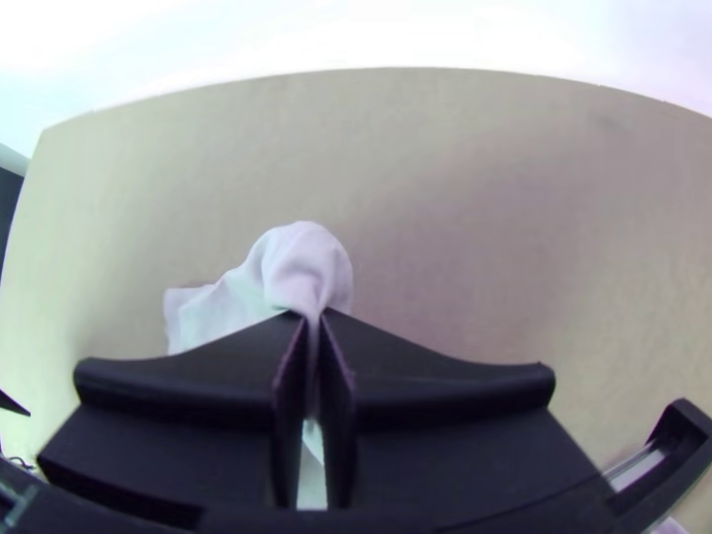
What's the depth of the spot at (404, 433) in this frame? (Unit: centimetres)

Estimated at 4cm.

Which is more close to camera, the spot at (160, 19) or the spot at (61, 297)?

The nearer one is the spot at (160, 19).

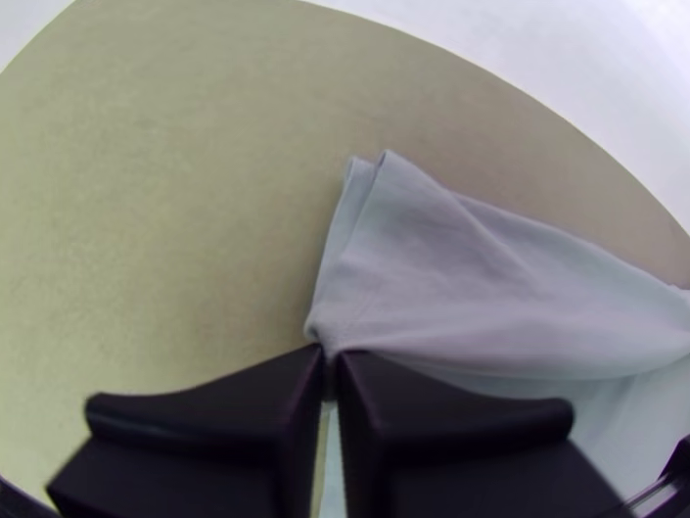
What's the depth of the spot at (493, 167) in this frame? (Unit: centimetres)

Estimated at 23cm.

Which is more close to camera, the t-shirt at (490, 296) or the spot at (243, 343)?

The nearer one is the spot at (243, 343).

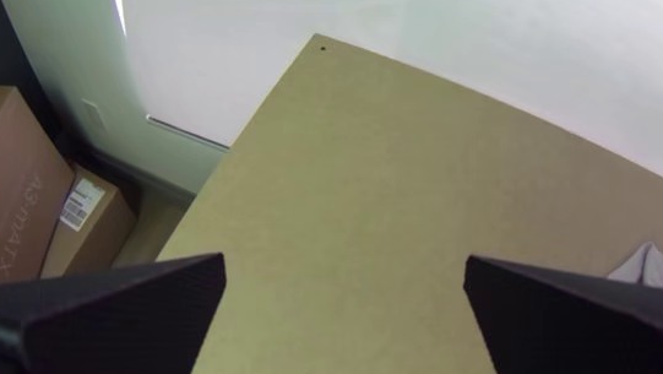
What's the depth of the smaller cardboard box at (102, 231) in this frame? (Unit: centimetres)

Estimated at 112cm.

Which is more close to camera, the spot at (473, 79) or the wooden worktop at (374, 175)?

The nearer one is the wooden worktop at (374, 175).

